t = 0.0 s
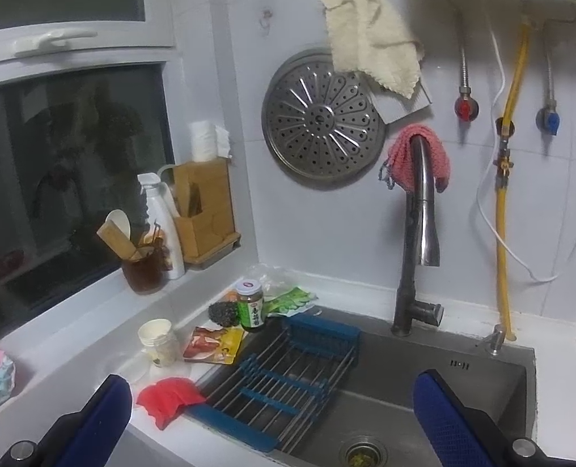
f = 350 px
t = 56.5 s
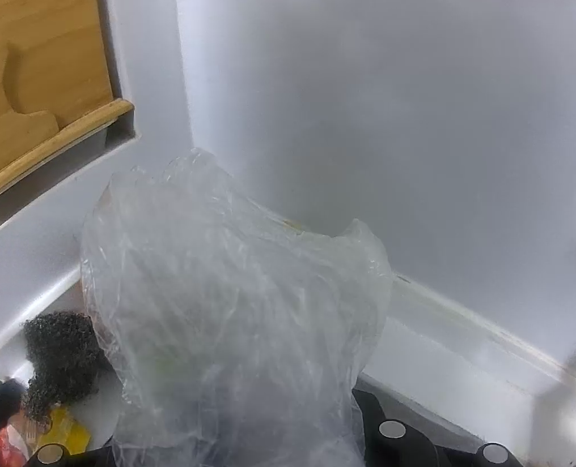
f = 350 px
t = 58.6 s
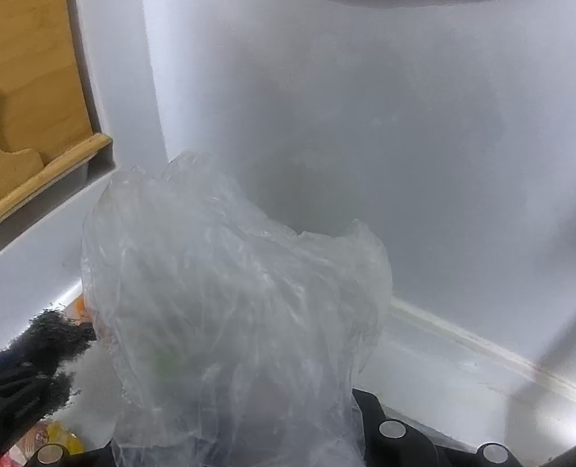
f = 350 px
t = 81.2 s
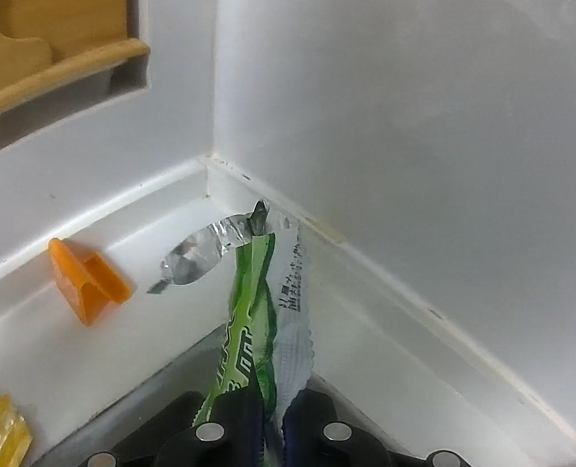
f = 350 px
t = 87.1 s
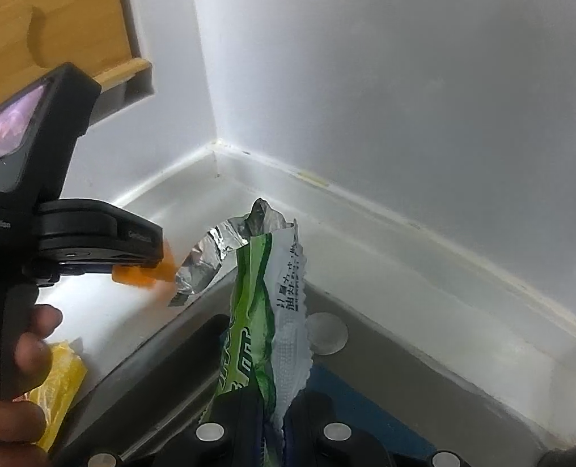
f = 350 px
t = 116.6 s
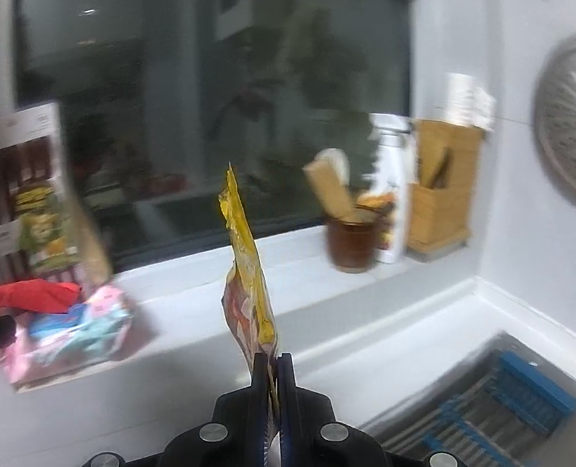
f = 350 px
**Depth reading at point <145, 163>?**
46.9 centimeters or so.

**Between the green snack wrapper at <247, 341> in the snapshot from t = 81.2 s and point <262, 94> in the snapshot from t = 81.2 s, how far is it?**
About 22.3 centimeters apart.

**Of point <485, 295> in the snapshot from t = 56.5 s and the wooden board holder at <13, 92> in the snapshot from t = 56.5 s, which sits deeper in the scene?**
Point <485, 295> in the snapshot from t = 56.5 s sits farther back.

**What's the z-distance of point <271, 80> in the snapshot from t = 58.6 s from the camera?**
Roughly 24.6 centimeters.

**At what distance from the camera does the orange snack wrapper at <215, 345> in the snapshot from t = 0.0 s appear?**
Maybe 73.7 centimeters.

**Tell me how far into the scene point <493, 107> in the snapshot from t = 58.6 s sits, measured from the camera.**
The depth is 16.9 centimeters.

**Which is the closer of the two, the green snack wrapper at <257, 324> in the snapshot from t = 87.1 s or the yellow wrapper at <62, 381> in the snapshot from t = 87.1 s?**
The green snack wrapper is the nearer one.

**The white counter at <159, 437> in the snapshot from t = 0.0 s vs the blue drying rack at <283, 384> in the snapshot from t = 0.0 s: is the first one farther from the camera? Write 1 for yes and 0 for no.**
0

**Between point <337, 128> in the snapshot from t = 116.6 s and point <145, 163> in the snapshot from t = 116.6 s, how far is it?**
33.9 centimeters

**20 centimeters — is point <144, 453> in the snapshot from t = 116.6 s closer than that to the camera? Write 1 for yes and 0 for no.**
0

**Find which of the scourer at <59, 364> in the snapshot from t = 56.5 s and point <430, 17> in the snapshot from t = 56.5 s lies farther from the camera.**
The farther one is the scourer at <59, 364> in the snapshot from t = 56.5 s.

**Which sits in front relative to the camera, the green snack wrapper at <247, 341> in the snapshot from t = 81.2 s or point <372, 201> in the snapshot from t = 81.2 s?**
The green snack wrapper at <247, 341> in the snapshot from t = 81.2 s, by the look of it.

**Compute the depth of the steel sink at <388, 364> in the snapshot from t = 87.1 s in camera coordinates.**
I'd estimate 23.1 centimeters.

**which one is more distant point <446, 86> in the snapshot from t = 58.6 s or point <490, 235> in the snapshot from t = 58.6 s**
Probably point <490, 235> in the snapshot from t = 58.6 s.

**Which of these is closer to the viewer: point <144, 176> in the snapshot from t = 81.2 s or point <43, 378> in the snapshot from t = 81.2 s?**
Going with point <43, 378> in the snapshot from t = 81.2 s.

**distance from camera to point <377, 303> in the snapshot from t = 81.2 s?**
I'd say 27.2 centimeters.

